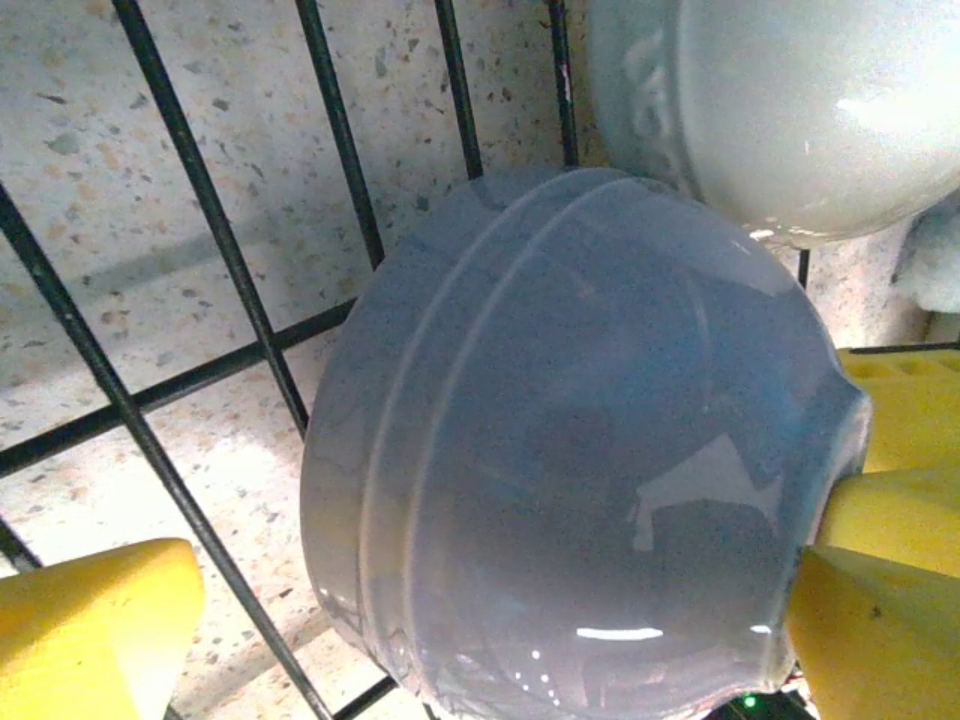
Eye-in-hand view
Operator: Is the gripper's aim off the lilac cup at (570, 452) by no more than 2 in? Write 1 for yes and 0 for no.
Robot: 1
